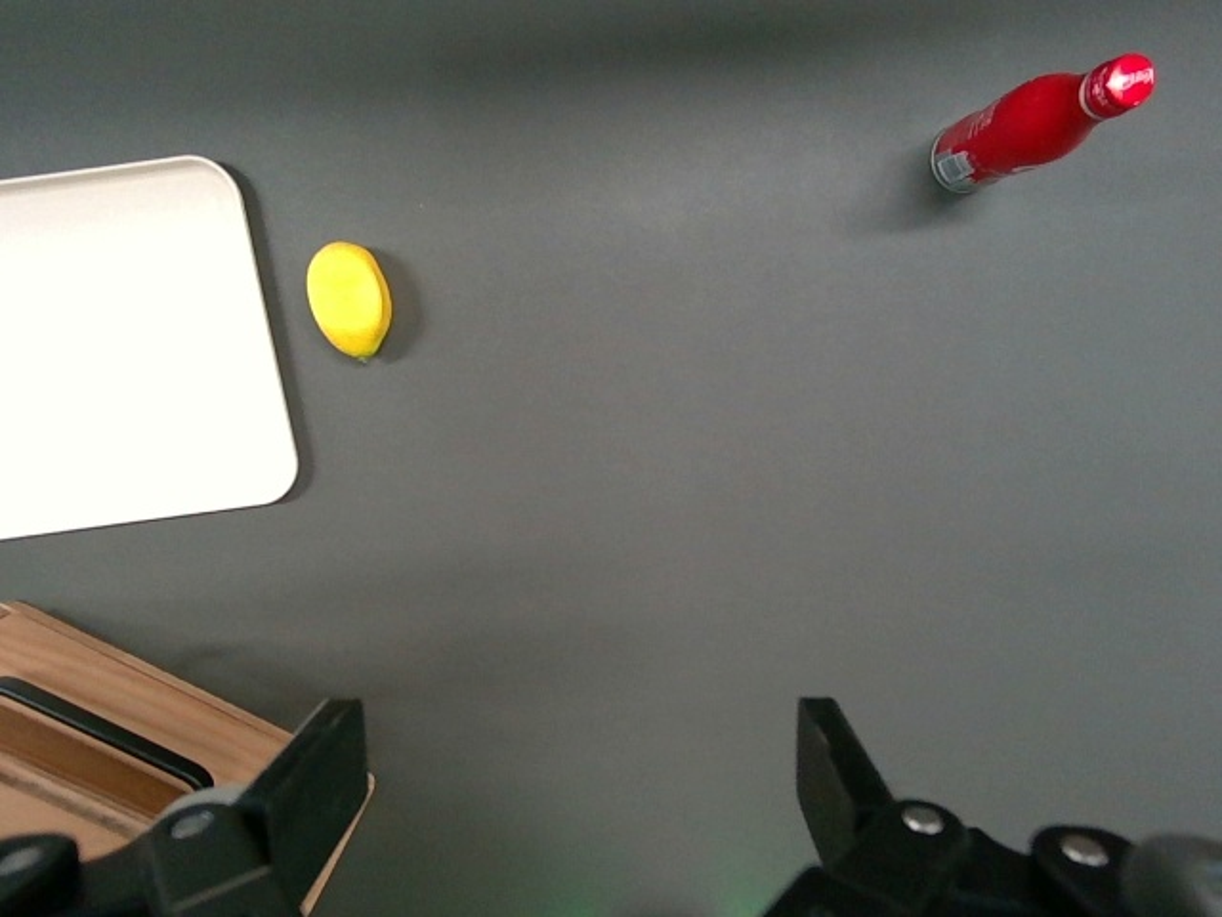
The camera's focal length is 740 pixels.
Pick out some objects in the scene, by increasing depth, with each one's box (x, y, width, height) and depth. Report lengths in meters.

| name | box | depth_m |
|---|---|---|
| red bottle | [932, 53, 223, 140] | 0.430 |
| wooden box | [0, 602, 355, 311] | 0.480 |
| yellow lemon | [307, 241, 84, 120] | 0.533 |
| white tray | [0, 157, 298, 382] | 0.578 |

